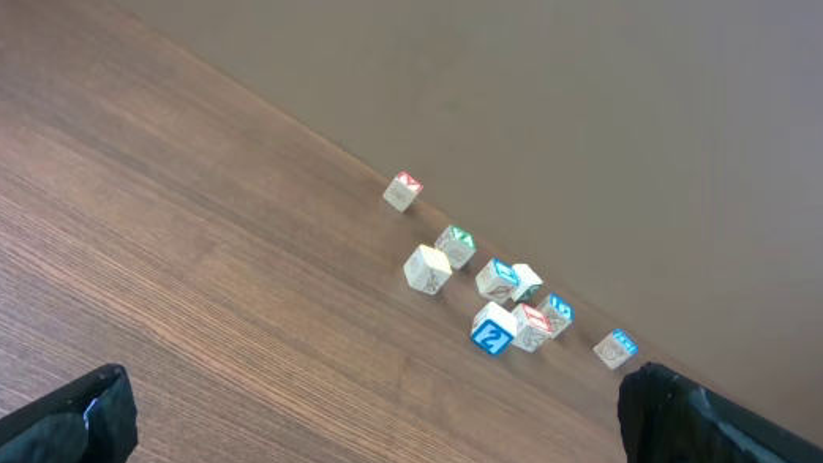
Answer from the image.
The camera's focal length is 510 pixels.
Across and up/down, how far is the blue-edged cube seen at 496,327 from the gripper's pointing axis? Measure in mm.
In the gripper frame, pointing the fingers straight at the blue-edged cube seen at 496,327 calls for a shift of 98 millimeters to the right and 219 millimeters down.
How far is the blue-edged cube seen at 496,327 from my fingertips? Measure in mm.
About 375 millimeters from the blue-edged cube seen at 496,327.
